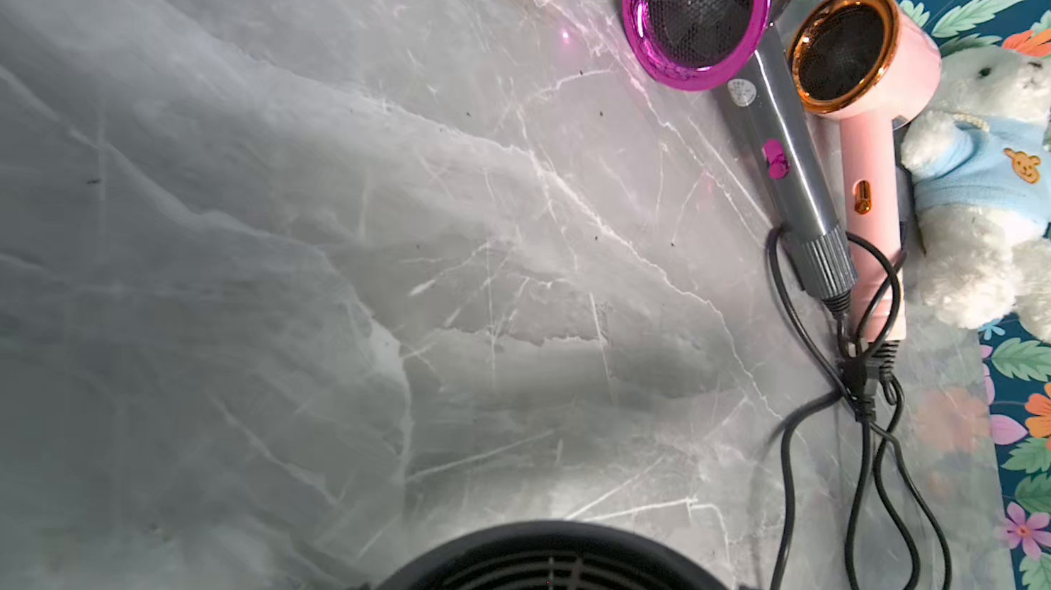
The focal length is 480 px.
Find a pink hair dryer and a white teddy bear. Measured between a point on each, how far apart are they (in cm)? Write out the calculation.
Pink hair dryer: at (862, 56), depth ≈ 32.8 cm
White teddy bear: at (993, 189), depth ≈ 44.2 cm
Gap across the image ≈ 20.1 cm
Depth gap = 44.2 - 32.8 = 11.4 cm
Straight-line distance = √(gap across the image² + depth gap²) = √(20.1² + 11.4²) = 23.1 cm
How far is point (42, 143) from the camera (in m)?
0.12
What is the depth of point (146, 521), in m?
0.13
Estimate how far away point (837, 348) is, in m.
0.37
